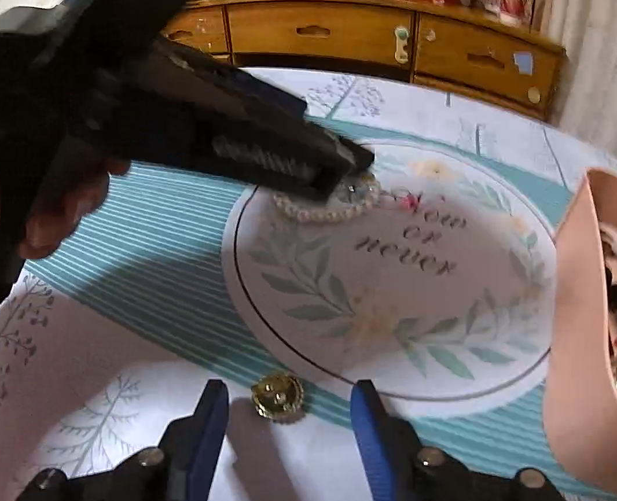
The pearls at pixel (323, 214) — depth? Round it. about 19 centimeters
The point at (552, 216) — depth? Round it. about 20 centimeters
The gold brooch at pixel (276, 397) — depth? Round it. about 12 centimeters
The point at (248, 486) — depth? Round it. about 10 centimeters
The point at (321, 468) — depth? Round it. about 11 centimeters
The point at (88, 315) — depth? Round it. about 15 centimeters
